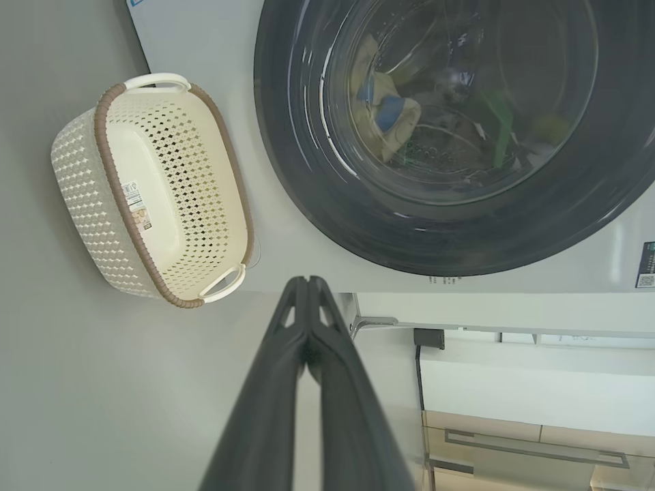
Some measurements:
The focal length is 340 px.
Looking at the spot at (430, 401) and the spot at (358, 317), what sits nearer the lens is the spot at (358, 317).
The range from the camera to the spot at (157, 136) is 51.3 cm.
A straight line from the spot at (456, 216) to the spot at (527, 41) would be 21.5 cm long.
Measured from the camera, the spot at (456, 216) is 44.6 cm away.
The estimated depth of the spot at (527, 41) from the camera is 37.8 cm.
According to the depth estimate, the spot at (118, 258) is 38.1 cm from the camera.
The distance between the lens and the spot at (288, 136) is 44.2 cm.
